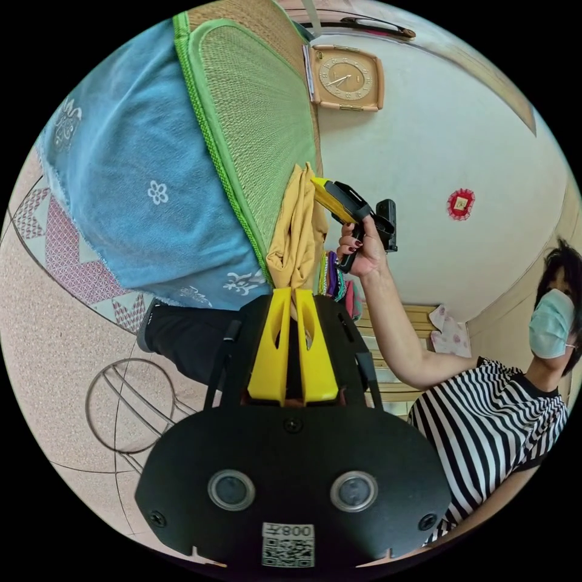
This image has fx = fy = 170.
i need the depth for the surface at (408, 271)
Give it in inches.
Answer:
46.9
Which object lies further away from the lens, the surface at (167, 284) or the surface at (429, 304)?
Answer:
surface at (429, 304)
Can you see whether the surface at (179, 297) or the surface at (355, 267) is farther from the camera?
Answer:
surface at (355, 267)
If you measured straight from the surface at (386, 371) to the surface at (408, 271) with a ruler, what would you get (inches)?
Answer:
34.6
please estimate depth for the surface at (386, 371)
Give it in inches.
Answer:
50.8
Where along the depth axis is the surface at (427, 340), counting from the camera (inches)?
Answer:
52.8
